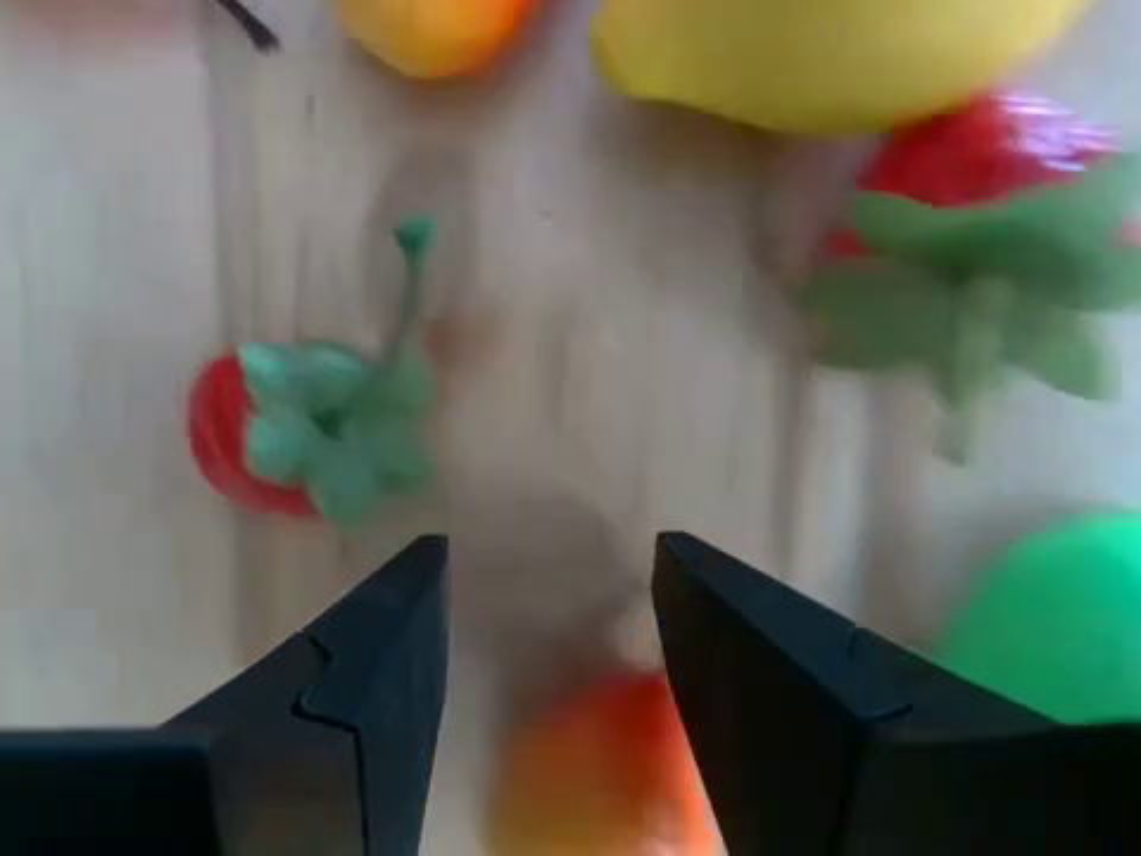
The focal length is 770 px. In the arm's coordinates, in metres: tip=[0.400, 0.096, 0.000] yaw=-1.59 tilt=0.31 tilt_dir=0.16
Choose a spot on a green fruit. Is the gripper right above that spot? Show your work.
Green fruit: pixel (1089, 633)
Spot straight below the gripper: (563, 548)
Error right in the picture ≈ 0.070 m
Error up in the picture ≈ -0.009 m
Picture right, in the arm's axes = (cos(yaw), sin(yaw)) = (cos(-1.59), sin(-1.59)) = (-0.019, -1.000)
Picture up, in the arm's axes = (-sin(yaw), cos(yaw)) = (1.000, -0.019)
Move = error right × picture right + error up × picture up = 0.070 × (-0.019, -1.000) + (-0.009) × (1.000, -0.019) = (-0.010, -0.070) m
Goal = tip + move = (0.400, 0.096) + (-0.010, -0.070) = (0.390, 0.026) m
Length of the move = √((-0.010)² + (-0.070)²) = 0.071 m
Lined up (within 0.02 m)? 0.071 ≥ 0.02, so no
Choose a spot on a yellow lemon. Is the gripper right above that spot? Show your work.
Yellow lemon: pixel (804, 67)
Spot straight below the gripper: (563, 548)
Error right in the picture ≈ 0.025 m
Error up in the picture ≈ 0.058 m
Picture right, in the arm's axes = (cos(yaw), sin(yaw)) = (cos(-1.59), sin(-1.59)) = (-0.019, -1.000)
Picture up, in the arm's axes = (-sin(yaw), cos(yaw)) = (1.000, -0.019)
Move = error right × picture right + error up × picture up = 0.025 × (-0.019, -1.000) + 0.058 × (1.000, -0.019) = (0.058, -0.026) m
Goal = tip + move = (0.400, 0.096) + (0.058, -0.026) = (0.458, 0.070) m
Length of the move = √(0.058² + (-0.026)²) = 0.064 m
Lined up (within 0.02 m)? 0.064 ≥ 0.02, so no
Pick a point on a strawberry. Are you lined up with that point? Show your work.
Strawberry: pixel (985, 250)
Spot straight below the gripper: (563, 548)
Error right in the picture ≈ 0.045 m
Error up in the picture ≈ 0.040 m
Picture right, in the arm's axes = (cos(yaw), sin(yaw)) = (cos(-1.59), sin(-1.59)) = (-0.019, -1.000)
Picture up, in the arm's axes = (-sin(yaw), cos(yaw)) = (1.000, -0.019)
Move = error right × picture right + error up × picture up = 0.045 × (-0.019, -1.000) + 0.040 × (1.000, -0.019) = (0.039, -0.046) m
Goal = tip + move = (0.400, 0.096) + (0.039, -0.046) = (0.439, 0.050) m
Length of the move = √(0.039² + (-0.046)²) = 0.060 m
Lined up (within 0.02 m)? 0.060 ≥ 0.02, so no
